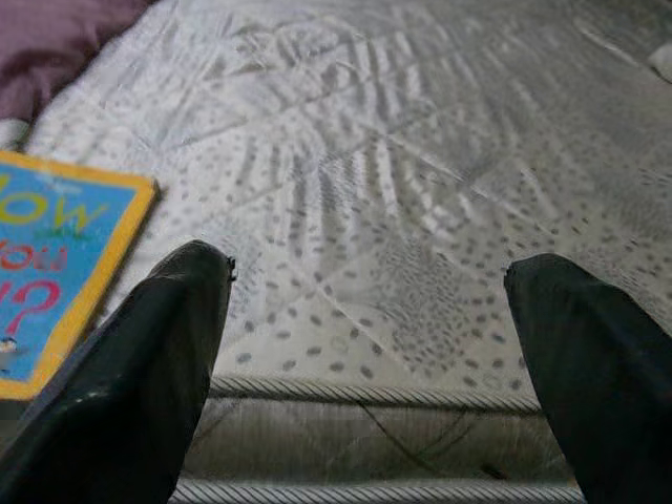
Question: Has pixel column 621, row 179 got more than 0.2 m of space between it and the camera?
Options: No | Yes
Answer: Yes

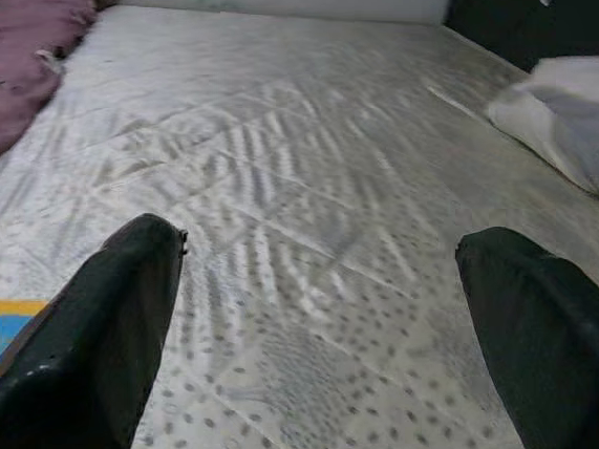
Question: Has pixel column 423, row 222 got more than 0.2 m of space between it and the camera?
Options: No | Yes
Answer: Yes

